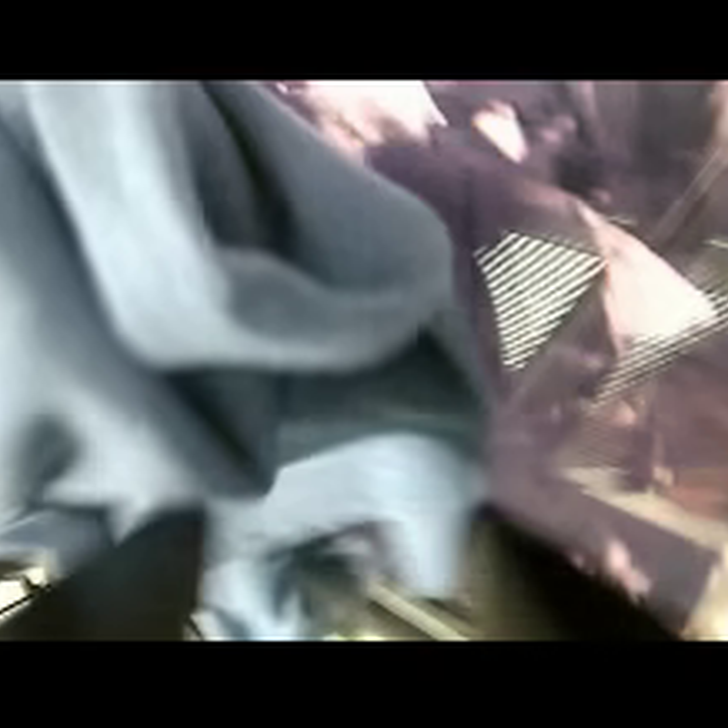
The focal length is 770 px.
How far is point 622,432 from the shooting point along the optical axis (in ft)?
0.45

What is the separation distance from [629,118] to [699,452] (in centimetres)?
5.9

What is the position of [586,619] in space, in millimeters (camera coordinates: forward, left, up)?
(128, -37, -42)

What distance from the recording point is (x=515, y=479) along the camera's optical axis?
6.60 inches

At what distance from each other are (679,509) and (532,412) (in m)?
0.03

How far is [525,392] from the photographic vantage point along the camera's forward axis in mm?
146

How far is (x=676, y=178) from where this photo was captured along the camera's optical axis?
10.1 cm

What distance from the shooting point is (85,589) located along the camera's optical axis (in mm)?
125

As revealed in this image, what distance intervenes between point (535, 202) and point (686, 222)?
2.1cm

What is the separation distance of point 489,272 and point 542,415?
3.3 centimetres

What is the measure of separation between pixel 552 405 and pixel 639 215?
0.151 ft

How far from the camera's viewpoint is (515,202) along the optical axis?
118 millimetres

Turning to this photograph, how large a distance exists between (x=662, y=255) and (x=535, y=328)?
28 mm

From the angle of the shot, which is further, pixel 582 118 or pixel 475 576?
pixel 475 576

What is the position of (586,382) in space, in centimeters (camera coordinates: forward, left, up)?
(13.4, -3.8, -0.3)

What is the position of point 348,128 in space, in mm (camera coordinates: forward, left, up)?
(127, 3, 38)

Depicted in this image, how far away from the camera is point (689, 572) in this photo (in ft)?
0.51

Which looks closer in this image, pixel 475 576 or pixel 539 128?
pixel 539 128

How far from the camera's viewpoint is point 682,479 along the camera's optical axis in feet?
0.45

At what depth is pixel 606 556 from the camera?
16.7cm
